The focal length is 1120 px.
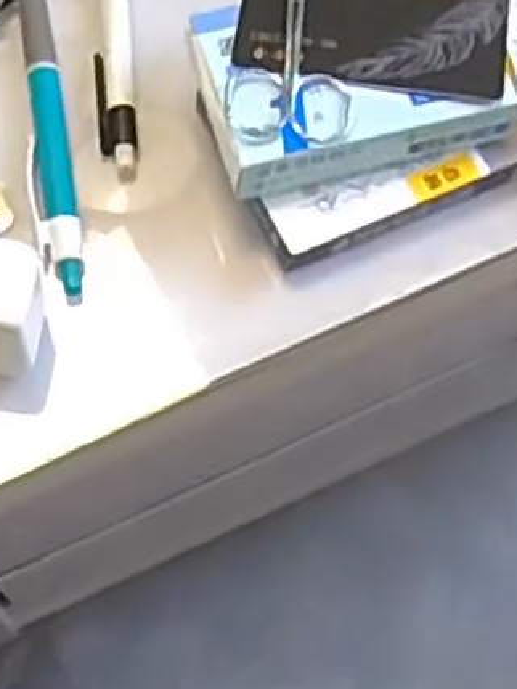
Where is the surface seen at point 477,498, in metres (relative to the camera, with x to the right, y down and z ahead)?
(0.165, 0.117, 0.877)

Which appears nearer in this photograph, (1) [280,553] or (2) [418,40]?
(2) [418,40]

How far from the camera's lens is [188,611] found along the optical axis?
0.847m

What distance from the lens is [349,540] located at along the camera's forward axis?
875 mm

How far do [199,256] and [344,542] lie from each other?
53.5 centimetres

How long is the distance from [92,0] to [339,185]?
0.375 ft

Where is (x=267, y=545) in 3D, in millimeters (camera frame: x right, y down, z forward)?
(6, 153, 865)

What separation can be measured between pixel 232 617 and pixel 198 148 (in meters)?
0.543

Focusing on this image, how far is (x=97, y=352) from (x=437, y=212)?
0.125m

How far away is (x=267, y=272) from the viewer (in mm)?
374

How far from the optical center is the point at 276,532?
86.7 cm

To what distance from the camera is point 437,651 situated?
33.45 inches

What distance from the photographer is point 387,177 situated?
368 mm

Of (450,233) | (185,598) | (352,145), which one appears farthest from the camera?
(185,598)

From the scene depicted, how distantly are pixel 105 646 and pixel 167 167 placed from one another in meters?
0.531

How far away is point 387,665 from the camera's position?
84.9 cm

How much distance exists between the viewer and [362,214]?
0.363 m

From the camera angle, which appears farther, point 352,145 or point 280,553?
point 280,553

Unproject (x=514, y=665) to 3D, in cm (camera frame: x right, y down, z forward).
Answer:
(18.3, 23.2, 83.8)

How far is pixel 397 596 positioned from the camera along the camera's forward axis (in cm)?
86.4

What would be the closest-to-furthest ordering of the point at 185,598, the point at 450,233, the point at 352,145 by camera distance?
the point at 352,145
the point at 450,233
the point at 185,598

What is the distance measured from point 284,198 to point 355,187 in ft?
0.078
